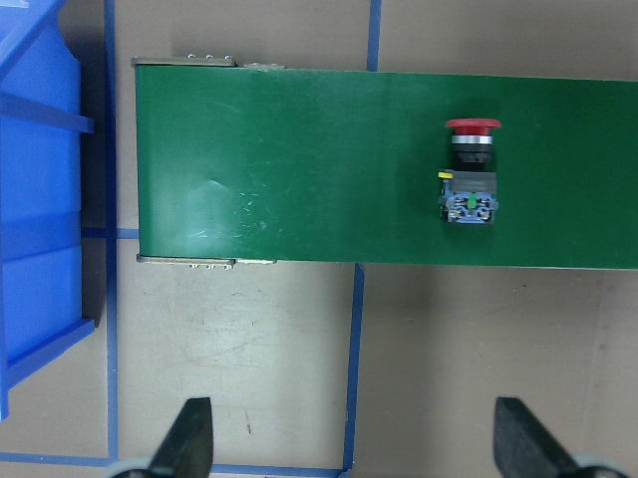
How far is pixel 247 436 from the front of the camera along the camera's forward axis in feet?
1.54

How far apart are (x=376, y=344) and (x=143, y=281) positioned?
23.6 centimetres

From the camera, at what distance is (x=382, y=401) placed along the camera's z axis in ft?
1.53

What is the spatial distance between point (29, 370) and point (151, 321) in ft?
0.40

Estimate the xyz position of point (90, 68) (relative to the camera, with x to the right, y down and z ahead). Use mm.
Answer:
(-212, -159, 423)

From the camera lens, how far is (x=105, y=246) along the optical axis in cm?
44.4

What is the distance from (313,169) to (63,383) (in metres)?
0.34

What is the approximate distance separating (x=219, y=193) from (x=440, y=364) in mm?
273

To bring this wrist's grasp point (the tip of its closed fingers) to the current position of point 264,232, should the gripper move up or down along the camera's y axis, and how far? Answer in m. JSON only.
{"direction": "up", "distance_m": 0.064}

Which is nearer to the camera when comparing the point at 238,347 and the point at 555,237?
the point at 555,237

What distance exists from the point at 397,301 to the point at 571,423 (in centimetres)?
22.2

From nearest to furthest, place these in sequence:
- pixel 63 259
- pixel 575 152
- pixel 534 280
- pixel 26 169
pixel 26 169
pixel 575 152
pixel 63 259
pixel 534 280

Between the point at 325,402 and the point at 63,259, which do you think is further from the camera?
the point at 325,402

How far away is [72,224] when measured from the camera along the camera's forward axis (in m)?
0.42

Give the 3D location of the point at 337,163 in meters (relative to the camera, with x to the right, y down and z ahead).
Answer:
(0.013, -0.062, 0.369)

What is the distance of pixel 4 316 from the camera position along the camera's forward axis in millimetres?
327

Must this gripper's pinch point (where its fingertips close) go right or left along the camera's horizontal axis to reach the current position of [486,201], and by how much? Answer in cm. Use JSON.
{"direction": "right", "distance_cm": 11.3}

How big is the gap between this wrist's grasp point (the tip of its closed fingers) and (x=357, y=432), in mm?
340

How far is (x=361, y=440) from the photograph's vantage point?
47.1 centimetres

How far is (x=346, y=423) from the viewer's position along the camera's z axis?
18.46 inches

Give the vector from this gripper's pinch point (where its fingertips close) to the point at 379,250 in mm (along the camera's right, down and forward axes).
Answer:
(34, -50, 216)

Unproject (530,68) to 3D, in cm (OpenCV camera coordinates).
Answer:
(19.2, -15.9, 42.5)

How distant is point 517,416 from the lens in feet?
0.43

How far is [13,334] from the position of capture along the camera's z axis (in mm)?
340

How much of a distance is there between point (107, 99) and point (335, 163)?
0.747ft

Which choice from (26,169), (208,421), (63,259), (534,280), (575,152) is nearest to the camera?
(208,421)

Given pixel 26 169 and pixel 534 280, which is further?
pixel 534 280
